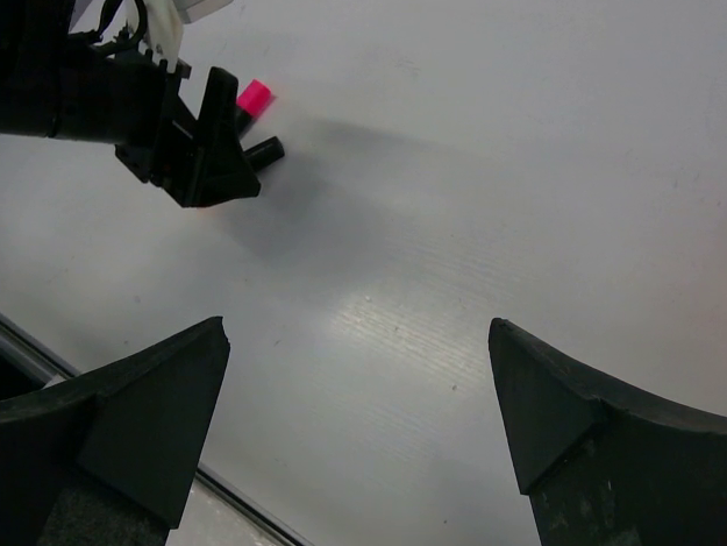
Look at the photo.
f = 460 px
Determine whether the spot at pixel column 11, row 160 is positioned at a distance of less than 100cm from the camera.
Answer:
yes
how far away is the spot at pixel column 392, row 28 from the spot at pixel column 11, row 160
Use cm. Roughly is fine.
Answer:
51cm
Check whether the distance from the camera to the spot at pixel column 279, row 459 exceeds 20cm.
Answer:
yes
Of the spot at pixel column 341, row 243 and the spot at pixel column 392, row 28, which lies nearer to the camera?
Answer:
the spot at pixel column 341, row 243
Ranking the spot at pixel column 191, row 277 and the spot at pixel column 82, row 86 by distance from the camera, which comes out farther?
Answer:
the spot at pixel column 191, row 277
